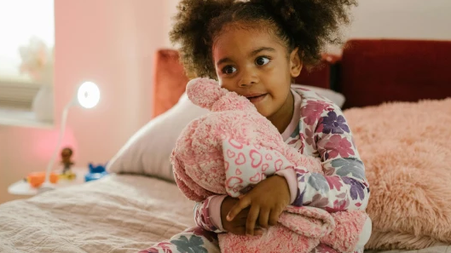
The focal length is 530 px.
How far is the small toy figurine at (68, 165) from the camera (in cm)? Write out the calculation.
Endpoints: (68, 146), (67, 180)
Physical size ~ 14.3 cm
Size in pixels = sqrt((68 - 67)**2 + (180 - 146)**2) = 34 px
Depth = focal length * physical size / size in pixels = 530 * 14.3 / 34 = 222.9 cm
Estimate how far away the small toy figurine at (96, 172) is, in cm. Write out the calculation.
Endpoints: (86, 173), (108, 173)
Physical size ~ 9.2 cm
Size in pixels = 108 - 86 = 22 px
Depth = focal length * physical size / size in pixels = 530 * 9.2 / 22 = 221.6 cm
